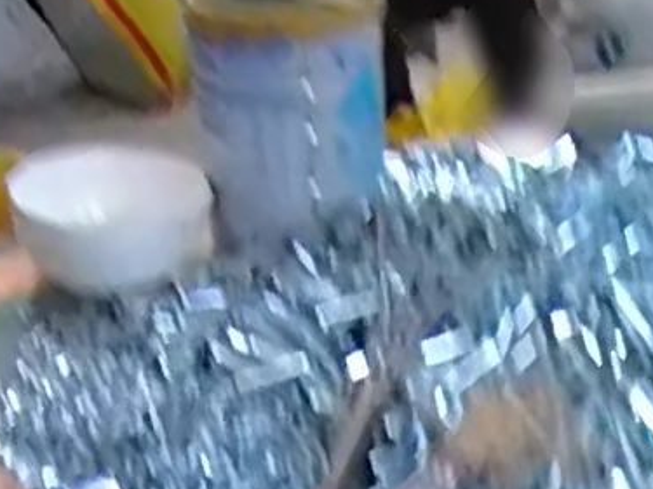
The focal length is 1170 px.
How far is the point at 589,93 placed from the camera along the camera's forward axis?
1.238 meters

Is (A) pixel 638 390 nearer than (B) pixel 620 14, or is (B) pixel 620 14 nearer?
(A) pixel 638 390

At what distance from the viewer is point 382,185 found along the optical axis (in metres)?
0.802

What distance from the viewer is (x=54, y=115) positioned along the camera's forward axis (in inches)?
90.74

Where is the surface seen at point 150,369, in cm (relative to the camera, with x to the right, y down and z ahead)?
(-10.0, 7.1, 66.4)

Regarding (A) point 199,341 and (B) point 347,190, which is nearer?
(A) point 199,341

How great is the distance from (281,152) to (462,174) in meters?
0.202

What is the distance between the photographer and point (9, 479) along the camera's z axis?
1.975 ft

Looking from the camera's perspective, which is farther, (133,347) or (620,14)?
(620,14)

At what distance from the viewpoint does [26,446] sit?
0.619m

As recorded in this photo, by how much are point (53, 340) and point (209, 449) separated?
0.184 metres

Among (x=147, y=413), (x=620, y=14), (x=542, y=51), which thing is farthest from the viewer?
(x=542, y=51)

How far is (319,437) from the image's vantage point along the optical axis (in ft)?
1.976

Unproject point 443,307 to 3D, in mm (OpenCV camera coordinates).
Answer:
(66, 35, 658)

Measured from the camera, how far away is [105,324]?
2.410ft

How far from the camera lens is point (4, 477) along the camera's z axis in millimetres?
604

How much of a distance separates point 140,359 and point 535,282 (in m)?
0.240

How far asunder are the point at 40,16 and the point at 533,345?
2269 mm

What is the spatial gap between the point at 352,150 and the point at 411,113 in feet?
3.108

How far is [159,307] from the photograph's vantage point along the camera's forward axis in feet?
2.366

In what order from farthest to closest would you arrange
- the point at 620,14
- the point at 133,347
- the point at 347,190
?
the point at 620,14 → the point at 347,190 → the point at 133,347

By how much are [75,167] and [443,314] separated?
0.332 metres

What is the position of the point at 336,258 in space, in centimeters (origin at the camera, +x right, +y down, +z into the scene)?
(0.7, 0.9, 73.2)
